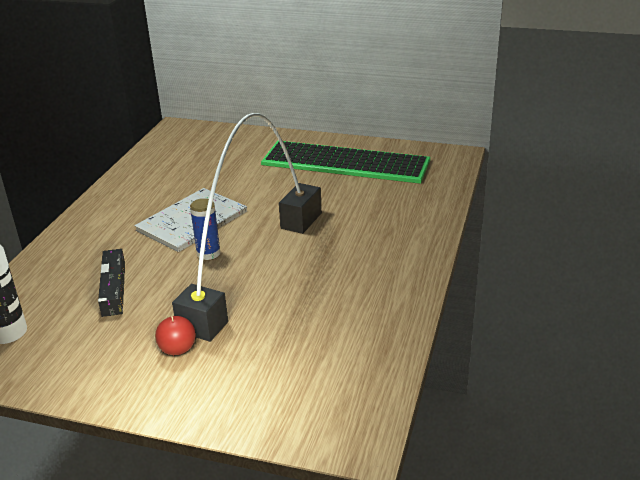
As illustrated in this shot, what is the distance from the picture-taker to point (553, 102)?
4667mm

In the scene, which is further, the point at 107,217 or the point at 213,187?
the point at 107,217

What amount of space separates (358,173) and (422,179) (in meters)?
0.165

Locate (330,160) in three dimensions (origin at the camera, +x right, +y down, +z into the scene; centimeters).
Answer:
(2.8, -21.1, 211.8)

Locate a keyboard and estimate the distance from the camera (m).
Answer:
[349, 161], 2.111 m

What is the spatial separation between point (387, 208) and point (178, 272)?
53.2 cm

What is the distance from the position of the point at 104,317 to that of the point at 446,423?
1.358 metres

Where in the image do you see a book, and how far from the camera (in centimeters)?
(178,220), 189.2 centimeters

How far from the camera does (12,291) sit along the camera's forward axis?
1.525 meters

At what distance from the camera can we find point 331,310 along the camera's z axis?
160.8 centimetres

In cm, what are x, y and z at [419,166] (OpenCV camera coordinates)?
(25.8, -19.1, 207.2)

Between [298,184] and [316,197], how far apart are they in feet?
0.186

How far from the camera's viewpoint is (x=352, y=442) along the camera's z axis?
1313mm

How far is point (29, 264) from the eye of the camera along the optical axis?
178.4cm

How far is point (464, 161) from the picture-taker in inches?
83.57

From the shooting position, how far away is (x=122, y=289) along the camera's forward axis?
166.6 centimetres

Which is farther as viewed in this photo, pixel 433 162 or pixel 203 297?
pixel 433 162

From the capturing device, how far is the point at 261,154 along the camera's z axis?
2.198 meters

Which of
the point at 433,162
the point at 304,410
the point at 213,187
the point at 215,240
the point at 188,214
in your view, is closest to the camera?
the point at 304,410
